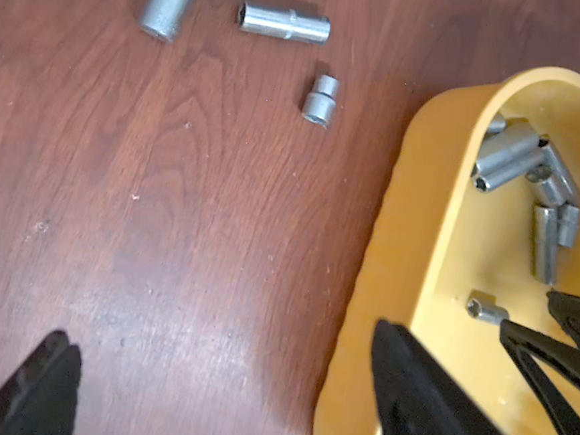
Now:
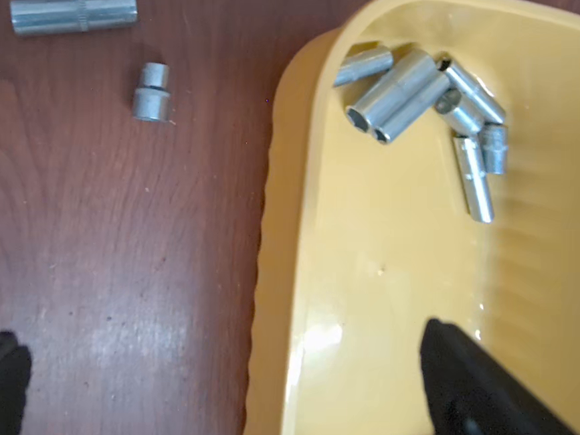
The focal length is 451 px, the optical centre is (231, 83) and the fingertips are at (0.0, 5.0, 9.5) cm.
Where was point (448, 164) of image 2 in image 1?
[525, 225]
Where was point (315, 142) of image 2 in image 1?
[462, 176]
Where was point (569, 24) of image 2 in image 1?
out of view
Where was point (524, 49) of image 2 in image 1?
out of view
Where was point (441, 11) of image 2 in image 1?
[556, 97]
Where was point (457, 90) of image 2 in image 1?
[548, 166]
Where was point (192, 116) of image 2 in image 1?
[340, 126]
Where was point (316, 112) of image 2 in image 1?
[468, 151]
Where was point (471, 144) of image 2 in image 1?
[549, 215]
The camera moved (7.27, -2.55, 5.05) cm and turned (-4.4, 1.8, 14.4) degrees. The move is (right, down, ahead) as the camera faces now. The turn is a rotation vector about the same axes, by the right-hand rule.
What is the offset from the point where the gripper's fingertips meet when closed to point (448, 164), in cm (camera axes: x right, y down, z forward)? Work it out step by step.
Match in image 1: (525, 225)
Lens distortion: small
With the camera's turn undone = (525, 225) rotated by (4.4, -1.8, -14.4) degrees = (522, 113)
Parallax in x = 522 - 448 = 74 px
Pixels from centre = 522 - 231 = 291 px
Depth = (focal length * move right - pixels from centre * move ahead) / parallax = (451 * 7.27 - 291 * 5.05) / 74 = (3278.77 - 1469.55) / 74 = 1809.22 / 74 = 24.4 cm
Right of the camera: about 11.8 cm
Down from the camera: about 4.1 cm
From the fingertips = (right, down, depth) - fingertips = (11.8, 4.1, 24.4) - (0.0, 5.0, 9.5) = (11.8, -0.9, 14.9) cm
Would closing now pinch that exact spot? no
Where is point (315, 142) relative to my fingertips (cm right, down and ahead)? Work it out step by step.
Match in image 1: (462, 176)
Lens distortion: small
With the camera's turn undone = (462, 176) rotated by (4.4, -1.8, -14.4) degrees = (454, 83)
Parallax in x = 454 - 315 = 139 px
Pixels from centre = 454 - 231 = 223 px
Depth = (focal length * move right - pixels from centre * move ahead) / parallax = (451 * 7.27 - 223 * 5.05) / 139 = (3278.77 - 1126.15) / 139 = 2152.62 / 139 = 15.5 cm
Right of the camera = (x - centre x) * depth / focal length = (315 - 231) * 15.5 / 451 = 2.9 cm
Down from the camera = (y - centre y) * depth / focal length = (142 - 83) * 15.5 / 451 = 2.0 cm
From the fingertips = (right, down, depth) - fingertips = (2.9, 2.0, 15.5) - (0.0, 5.0, 9.5) = (2.9, -3.0, 6.0) cm
Would closing now pinch that exact spot? no
